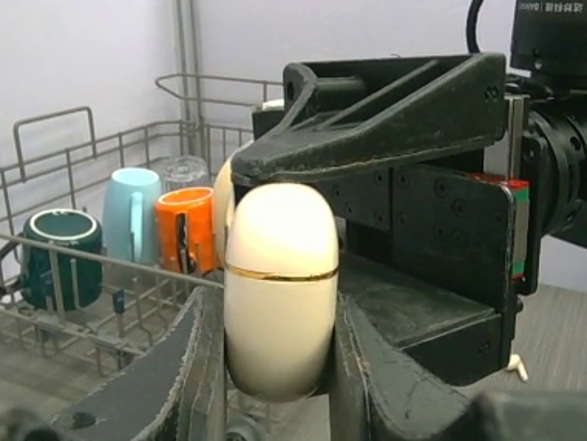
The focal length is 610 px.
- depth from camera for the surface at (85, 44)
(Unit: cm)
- approx. 82.7 centimeters
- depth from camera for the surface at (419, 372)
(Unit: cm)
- approx. 9.3 centimeters
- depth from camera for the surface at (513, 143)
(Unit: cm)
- approx. 17.9 centimeters
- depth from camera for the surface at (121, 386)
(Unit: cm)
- approx. 8.7 centimeters
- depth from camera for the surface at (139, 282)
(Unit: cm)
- approx. 76.1 centimeters
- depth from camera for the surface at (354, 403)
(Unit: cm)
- approx. 8.3 centimeters
